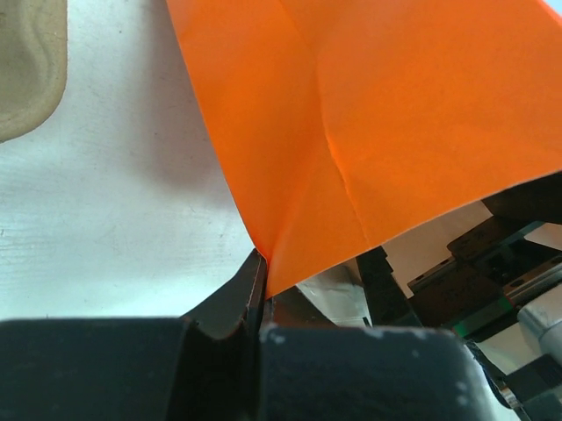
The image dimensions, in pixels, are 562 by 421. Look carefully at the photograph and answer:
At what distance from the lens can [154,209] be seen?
27.7 cm

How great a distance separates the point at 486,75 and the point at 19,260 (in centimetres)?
26.0

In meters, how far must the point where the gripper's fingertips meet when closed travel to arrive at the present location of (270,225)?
0.028

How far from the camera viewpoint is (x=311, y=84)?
125 mm

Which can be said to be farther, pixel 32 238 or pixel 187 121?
pixel 187 121

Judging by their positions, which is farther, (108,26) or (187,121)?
(187,121)

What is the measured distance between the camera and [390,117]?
0.105 m

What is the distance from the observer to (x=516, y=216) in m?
0.187

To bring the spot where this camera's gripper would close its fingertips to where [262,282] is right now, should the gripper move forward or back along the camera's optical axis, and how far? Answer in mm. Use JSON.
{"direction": "back", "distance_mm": 48}

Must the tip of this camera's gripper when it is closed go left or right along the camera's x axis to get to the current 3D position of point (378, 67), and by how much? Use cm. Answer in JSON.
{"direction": "right", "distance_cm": 3.7}

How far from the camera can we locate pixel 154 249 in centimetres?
28.4

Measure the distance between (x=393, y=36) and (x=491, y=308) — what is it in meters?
0.123

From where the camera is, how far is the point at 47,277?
0.229m

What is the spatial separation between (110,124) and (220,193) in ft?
0.377

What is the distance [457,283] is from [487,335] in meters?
0.039

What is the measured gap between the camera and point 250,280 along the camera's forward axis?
4.02 inches

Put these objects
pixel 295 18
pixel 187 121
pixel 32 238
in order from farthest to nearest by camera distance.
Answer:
1. pixel 187 121
2. pixel 32 238
3. pixel 295 18

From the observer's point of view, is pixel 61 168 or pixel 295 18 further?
pixel 61 168

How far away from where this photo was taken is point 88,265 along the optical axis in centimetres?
24.7

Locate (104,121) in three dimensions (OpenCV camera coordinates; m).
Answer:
(-0.119, -0.063, 0.233)

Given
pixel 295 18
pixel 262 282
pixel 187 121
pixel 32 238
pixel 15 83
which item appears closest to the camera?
pixel 262 282

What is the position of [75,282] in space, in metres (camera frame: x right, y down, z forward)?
(-0.145, 0.049, 0.243)

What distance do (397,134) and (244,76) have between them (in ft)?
0.240

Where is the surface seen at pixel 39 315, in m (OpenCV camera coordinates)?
(-0.162, 0.068, 0.230)

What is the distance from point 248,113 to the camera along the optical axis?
0.458ft

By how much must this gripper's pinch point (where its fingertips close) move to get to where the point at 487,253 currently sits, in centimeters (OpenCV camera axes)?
(12.1, 0.5, 4.2)
